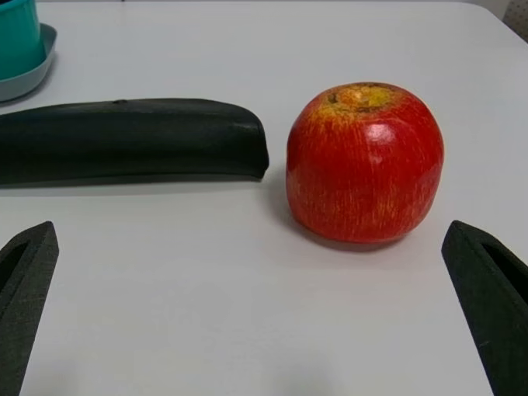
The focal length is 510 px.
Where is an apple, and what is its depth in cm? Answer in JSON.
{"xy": [364, 163], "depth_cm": 23.0}
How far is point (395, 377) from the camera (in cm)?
21.2
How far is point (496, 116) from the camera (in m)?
0.38
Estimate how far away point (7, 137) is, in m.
0.29
